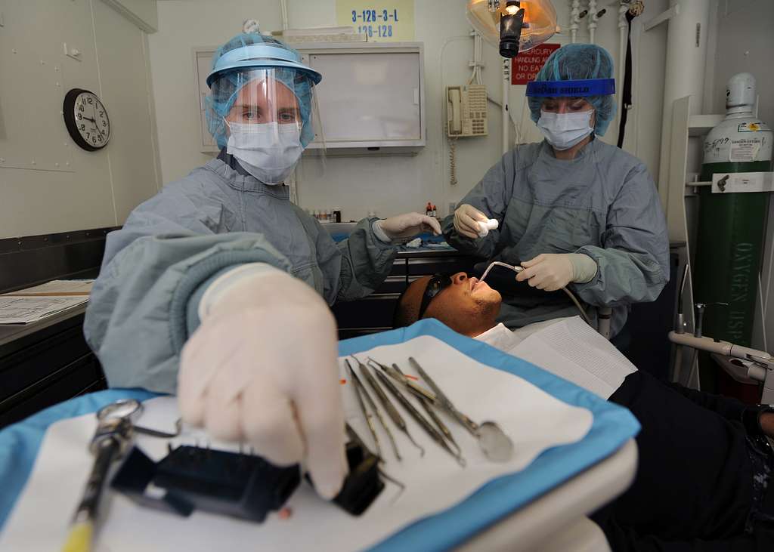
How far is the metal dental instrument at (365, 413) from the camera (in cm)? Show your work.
Edge pixels: (348, 359), (382, 461)
Actual size across the view ≈ 14.9 cm
Size in the image = √((382 − 348)² + (461 − 359)²) = 108 px
Focal length ≈ 450 px
Depth = focal length × actual size / size in the image = 450 × 14.9 / 108 = 62.1 cm
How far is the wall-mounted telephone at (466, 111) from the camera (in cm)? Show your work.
Edge pixels: (467, 84), (467, 137)
Actual size across the view ≈ 34.9 cm
Size in the image = 137 − 84 = 53 px
Depth = focal length × actual size / size in the image = 450 × 34.9 / 53 = 296.3 cm
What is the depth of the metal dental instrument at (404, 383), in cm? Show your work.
Edge pixels: (373, 359), (432, 403)
Actual size across the view ≈ 11.5 cm
Size in the image = √((432 − 373)² + (403 − 359)²) = 74 px
Depth = focal length × actual size / size in the image = 450 × 11.5 / 74 = 69.9 cm
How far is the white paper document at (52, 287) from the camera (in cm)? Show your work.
Edge pixels: (0, 294), (90, 290)
Actual size across the view ≈ 37.3 cm
Size in the image = √((90 − 0)² + (294 − 290)²) = 90 px
Depth = focal length × actual size / size in the image = 450 × 37.3 / 90 = 186.5 cm
